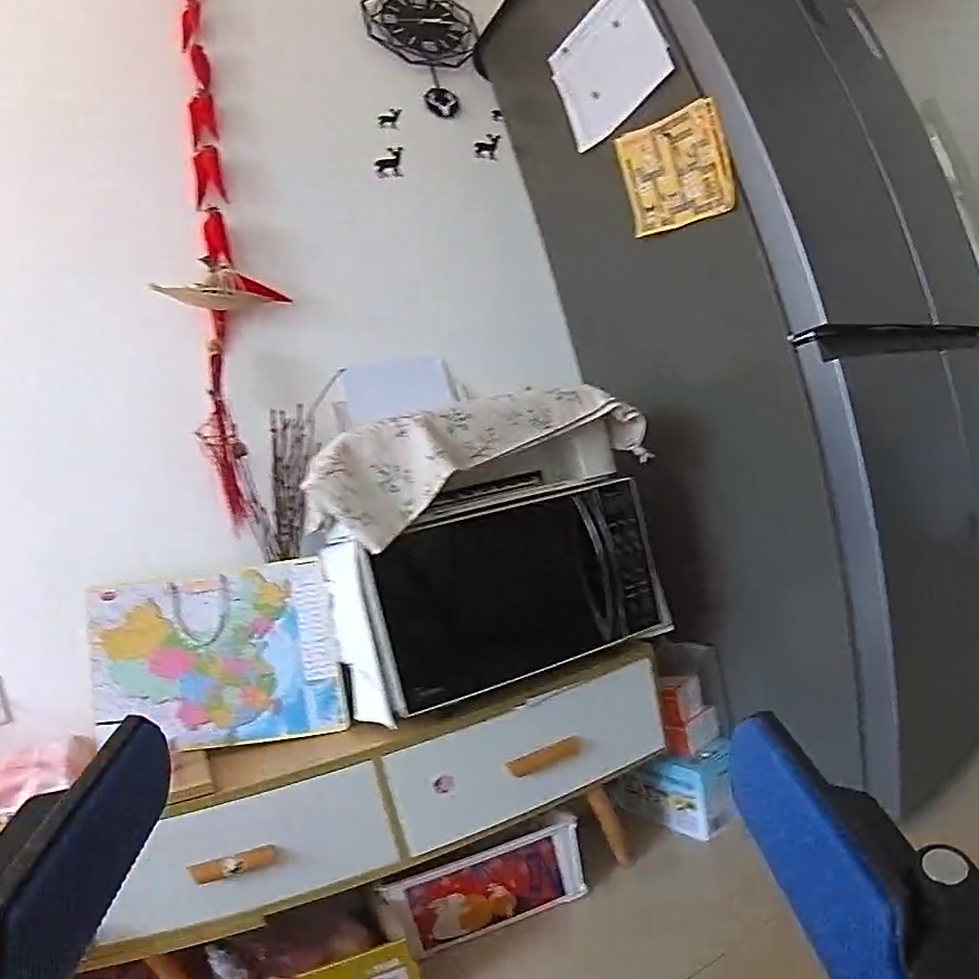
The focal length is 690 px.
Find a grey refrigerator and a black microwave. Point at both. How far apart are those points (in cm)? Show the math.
Grey refrigerator: at (837, 484), depth ≈ 89.8 cm
Black microwave: at (476, 599), depth ≈ 95.3 cm
Difference across the image ≈ 55.1 cm
Depth difference = 95.3 - 89.8 = 5.5 cm
Straight-line distance = √(difference across the image² + depth difference²) = √(55.1² + 5.5²) = 55.4 cm
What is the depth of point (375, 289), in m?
1.29
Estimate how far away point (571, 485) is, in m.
1.03
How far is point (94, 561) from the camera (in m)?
1.05
